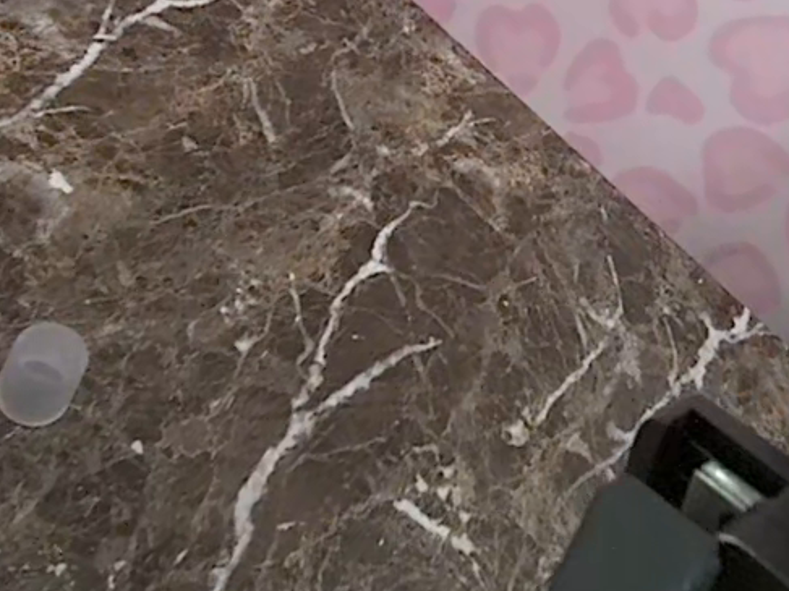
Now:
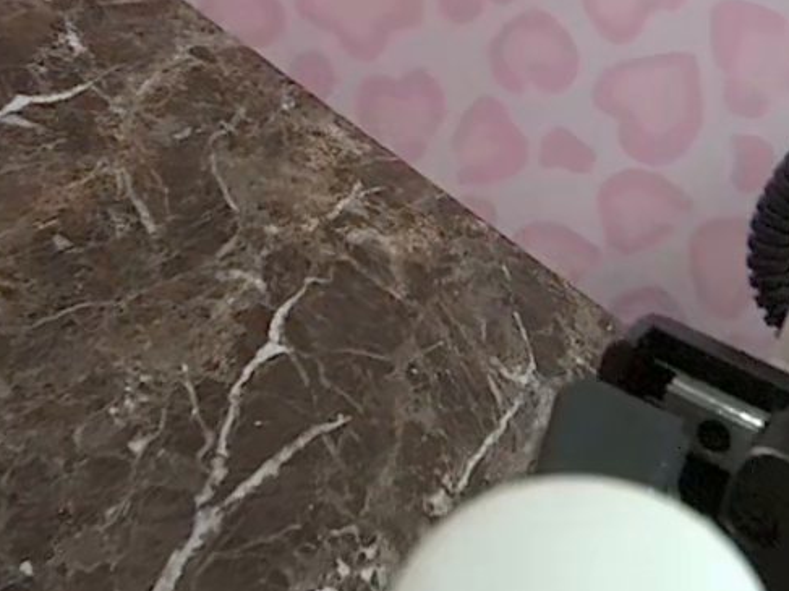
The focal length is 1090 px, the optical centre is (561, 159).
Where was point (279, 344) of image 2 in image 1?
[380, 262]
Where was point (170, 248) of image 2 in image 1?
[288, 159]
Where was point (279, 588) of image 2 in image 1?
[361, 495]
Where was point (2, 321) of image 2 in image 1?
[130, 214]
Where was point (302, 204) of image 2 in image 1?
[413, 128]
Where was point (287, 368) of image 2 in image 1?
[386, 287]
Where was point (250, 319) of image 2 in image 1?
[355, 236]
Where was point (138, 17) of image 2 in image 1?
out of view
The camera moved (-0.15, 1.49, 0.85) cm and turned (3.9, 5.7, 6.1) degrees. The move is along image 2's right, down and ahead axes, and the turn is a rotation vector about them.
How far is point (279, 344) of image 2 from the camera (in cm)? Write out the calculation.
Match in image 1: (380, 262)
Lens distortion: small, but non-square pixels can throw off triangulation
Depth by eye: about 51.4 cm
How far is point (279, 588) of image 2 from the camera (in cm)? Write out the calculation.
Match in image 1: (361, 495)
Lens distortion: small, but non-square pixels can throw off triangulation
Depth by eye: about 42.0 cm
